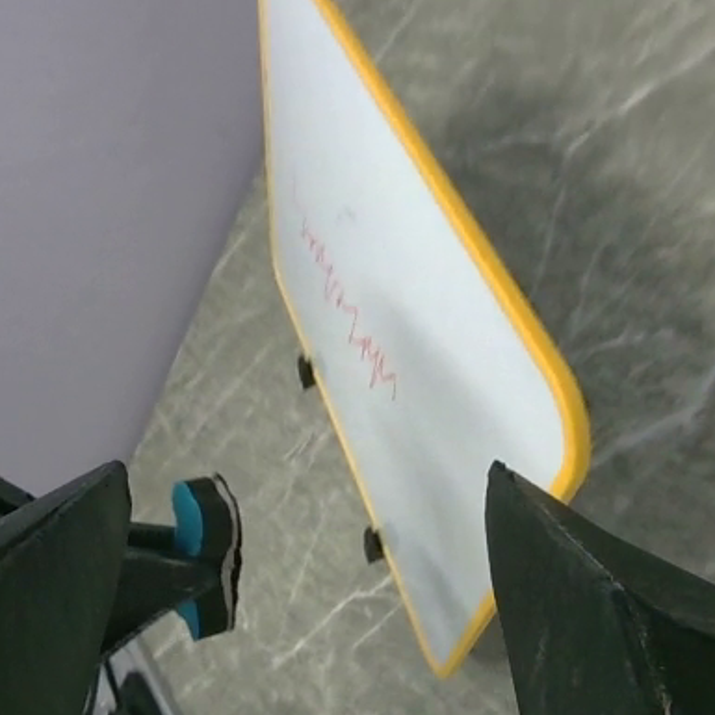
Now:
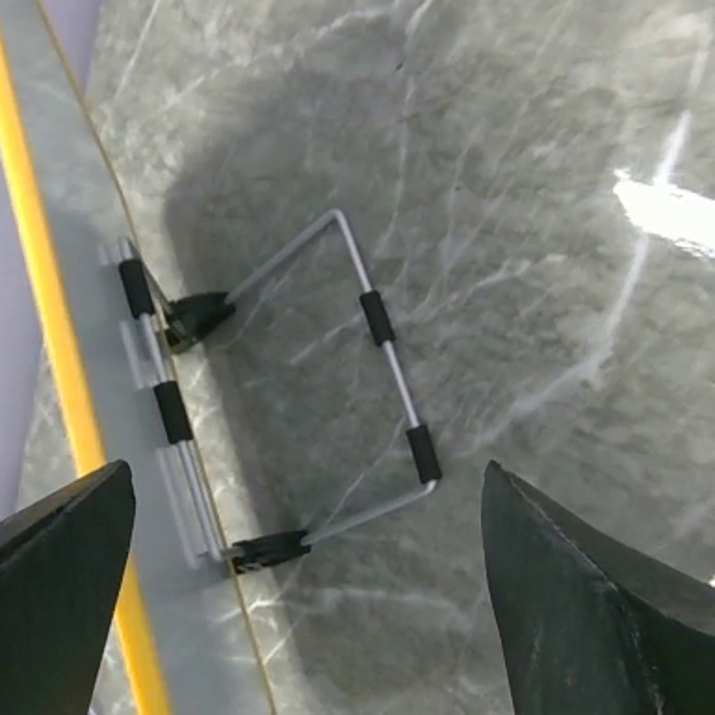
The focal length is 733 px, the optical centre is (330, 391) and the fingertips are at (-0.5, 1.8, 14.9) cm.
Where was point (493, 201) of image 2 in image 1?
[620, 286]
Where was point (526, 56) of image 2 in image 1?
[660, 185]
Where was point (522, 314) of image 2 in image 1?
[633, 372]
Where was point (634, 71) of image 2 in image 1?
out of view
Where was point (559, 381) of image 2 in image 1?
[659, 424]
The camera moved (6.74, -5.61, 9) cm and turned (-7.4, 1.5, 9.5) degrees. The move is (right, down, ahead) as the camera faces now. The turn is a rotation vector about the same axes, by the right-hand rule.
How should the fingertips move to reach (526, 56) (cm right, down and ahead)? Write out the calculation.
In image 1: (660, 185)
Lens distortion: small
With the camera's turn undone = (660, 185) rotated by (7.4, -1.5, -9.5) degrees = (606, 28)
Shift in x = 606 - 526 = 80 px
Pixels from centre = 606 - 330 = 276 px
Depth = (focal length · move right - pixels from centre · move ahead) / shift = (733 · 6.74 - 276 · 9) / 80 = (4940.42 - 2484) / 80 = 2456.42 / 80 = 30.7 cm
Right of the camera = (x - centre x) · depth / focal length = (526 - 330) · 30.7 / 733 = 8.2 cm
Down from the camera = (y - centre y) · depth / focal length = (56 - 391) · 30.7 / 733 = -14.0 cm
From the fingertips = (right, down, depth) - fingertips = (8.2, -14.0, 30.7) - (-0.5, 1.8, 14.9) = (8.7, -15.8, 15.8) cm
Between the fingers? no
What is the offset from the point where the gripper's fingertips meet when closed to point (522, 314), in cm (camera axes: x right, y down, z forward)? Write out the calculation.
In image 1: (633, 372)
Lens distortion: small
With the camera's turn undone = (633, 372) rotated by (7.4, -1.5, -9.5) degrees = (600, 229)
Shift in y = 229 - 314 = -85 px
Pixels from centre = 229 - 391 = -162 px
Depth = (focal length · move down - pixels from centre · move ahead) / shift = (733 · (-5.61) - (-162) · 9) / (-85) = (-4112.13 - (-1458)) / (-85) = -2654.13 / (-85) = 31.2 cm
Right of the camera = (x - centre x) · depth / focal length = (522 - 330) · 31.2 / 733 = 8.2 cm
Down from the camera = (y - centre y) · depth / focal length = (314 - 391) · 31.2 / 733 = -3.3 cm
From the fingertips = (right, down, depth) - fingertips = (8.2, -3.3, 31.2) - (-0.5, 1.8, 14.9) = (8.7, -5.1, 16.3) cm
Between the fingers? no
